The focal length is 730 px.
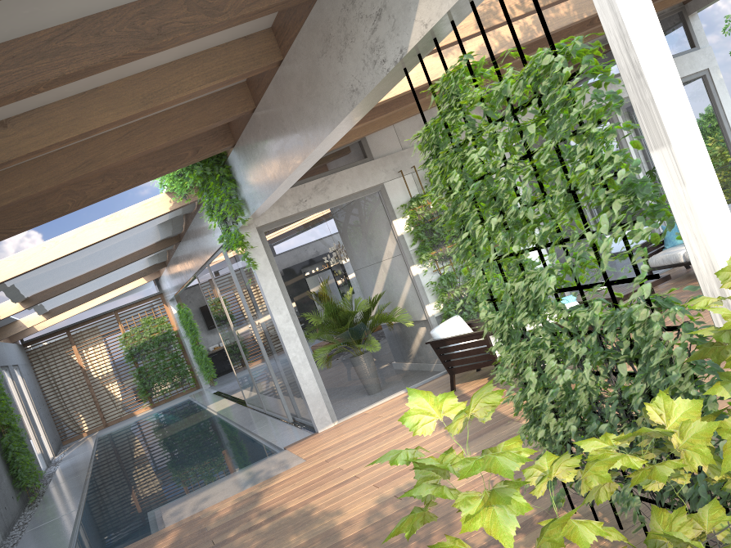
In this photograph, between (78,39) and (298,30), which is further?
(298,30)

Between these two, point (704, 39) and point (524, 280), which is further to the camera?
point (704, 39)

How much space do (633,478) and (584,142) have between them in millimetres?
1493

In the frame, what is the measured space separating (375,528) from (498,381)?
1746mm

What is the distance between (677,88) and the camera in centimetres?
250

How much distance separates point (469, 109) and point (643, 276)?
1223 mm

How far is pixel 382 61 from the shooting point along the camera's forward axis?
402 cm

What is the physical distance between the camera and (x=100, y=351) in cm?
2093

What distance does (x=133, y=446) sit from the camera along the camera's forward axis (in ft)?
49.2

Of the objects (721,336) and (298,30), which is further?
(298,30)

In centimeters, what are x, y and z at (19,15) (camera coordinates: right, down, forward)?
(-172, -128, 359)

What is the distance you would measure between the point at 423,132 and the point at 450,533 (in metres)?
2.48

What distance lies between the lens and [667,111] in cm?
248

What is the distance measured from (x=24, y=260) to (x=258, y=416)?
4686 millimetres

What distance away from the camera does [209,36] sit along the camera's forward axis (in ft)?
16.6

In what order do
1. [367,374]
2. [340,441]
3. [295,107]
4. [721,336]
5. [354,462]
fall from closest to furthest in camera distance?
1. [721,336]
2. [295,107]
3. [354,462]
4. [340,441]
5. [367,374]

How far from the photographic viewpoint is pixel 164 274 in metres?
19.1

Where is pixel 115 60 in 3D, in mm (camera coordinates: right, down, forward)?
(-1375, -1175, 3979)

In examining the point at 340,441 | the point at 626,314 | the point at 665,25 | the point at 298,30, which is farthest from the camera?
the point at 665,25

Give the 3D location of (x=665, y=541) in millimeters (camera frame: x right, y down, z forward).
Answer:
(741, 660, 1795)

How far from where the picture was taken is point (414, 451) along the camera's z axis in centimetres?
156

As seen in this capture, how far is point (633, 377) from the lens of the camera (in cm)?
324

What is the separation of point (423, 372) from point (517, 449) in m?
7.94
